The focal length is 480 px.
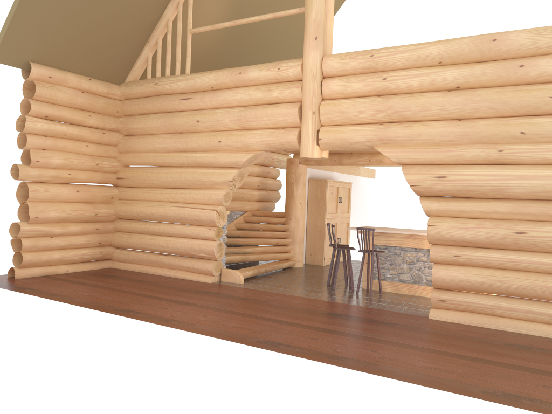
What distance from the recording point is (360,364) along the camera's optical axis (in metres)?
5.36

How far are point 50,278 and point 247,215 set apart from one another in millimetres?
5320

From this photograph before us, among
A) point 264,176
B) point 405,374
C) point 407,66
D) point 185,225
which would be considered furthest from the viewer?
point 264,176

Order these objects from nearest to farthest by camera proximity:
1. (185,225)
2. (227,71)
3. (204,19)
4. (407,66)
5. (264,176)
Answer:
(407,66), (227,71), (185,225), (204,19), (264,176)

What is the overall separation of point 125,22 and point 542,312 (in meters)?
9.70

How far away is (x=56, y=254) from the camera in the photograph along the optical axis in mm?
10287

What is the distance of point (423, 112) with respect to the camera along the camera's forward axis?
7.80 metres

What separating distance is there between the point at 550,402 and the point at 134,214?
9.01m

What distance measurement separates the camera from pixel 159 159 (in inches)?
428

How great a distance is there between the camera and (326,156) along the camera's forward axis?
30.1 feet

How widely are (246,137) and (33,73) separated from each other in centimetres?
446

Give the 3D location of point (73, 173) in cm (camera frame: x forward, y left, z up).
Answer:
(1059, 448, 73)

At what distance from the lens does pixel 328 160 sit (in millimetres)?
12307

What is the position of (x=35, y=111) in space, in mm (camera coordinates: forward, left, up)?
(9662, 4854, 1934)

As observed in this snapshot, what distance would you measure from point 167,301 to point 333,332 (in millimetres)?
3077

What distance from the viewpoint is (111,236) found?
11.5m

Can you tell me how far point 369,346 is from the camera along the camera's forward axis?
19.8 ft

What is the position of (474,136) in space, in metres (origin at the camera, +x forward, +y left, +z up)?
(7.39, -3.06, 1.10)

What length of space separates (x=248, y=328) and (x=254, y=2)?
920 centimetres

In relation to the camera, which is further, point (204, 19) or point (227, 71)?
point (204, 19)

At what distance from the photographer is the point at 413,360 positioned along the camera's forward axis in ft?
18.2

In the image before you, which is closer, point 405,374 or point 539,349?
point 405,374

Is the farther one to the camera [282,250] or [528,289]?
[282,250]
